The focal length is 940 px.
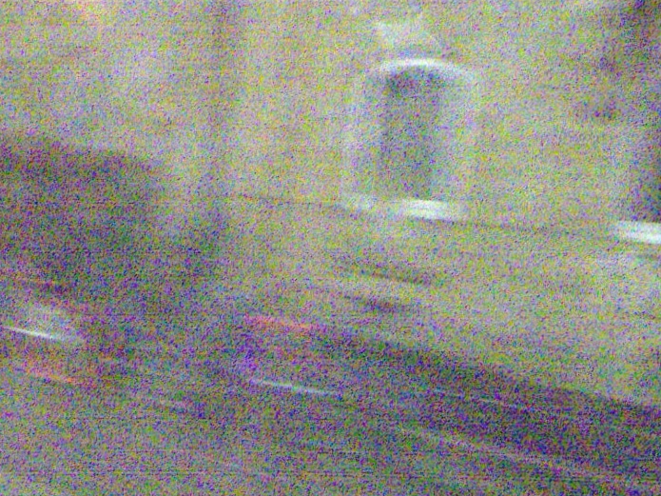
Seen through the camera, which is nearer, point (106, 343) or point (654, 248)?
point (106, 343)

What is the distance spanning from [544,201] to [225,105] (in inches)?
176

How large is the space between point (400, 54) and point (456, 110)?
1.01m

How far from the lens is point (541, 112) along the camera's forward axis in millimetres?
11539

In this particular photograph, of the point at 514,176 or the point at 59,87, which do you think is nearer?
the point at 514,176

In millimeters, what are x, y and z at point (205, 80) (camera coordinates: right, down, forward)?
(-1784, -2316, 13387)

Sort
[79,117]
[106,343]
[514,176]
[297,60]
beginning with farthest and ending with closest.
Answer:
[79,117], [297,60], [514,176], [106,343]

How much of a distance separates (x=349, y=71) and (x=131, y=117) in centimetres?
338

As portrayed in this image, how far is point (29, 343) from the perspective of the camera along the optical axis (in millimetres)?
6948

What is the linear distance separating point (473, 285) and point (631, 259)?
71.2 inches

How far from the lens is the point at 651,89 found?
11399 mm

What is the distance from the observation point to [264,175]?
12822 mm

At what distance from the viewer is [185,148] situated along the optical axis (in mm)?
13507

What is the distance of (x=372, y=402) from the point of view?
6.71 m

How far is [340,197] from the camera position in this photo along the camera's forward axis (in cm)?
1276

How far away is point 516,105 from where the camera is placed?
11994 mm

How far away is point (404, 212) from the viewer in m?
12.7

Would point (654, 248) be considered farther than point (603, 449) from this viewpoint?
Yes

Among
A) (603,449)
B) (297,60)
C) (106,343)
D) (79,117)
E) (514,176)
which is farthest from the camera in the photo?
(79,117)

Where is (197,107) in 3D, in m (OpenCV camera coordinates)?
(-1.92, -1.95, 13.46)

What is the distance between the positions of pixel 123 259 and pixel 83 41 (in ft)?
22.6

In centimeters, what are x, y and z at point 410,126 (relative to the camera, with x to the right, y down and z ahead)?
(103, -160, 1314)

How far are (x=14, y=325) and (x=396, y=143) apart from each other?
7.14m
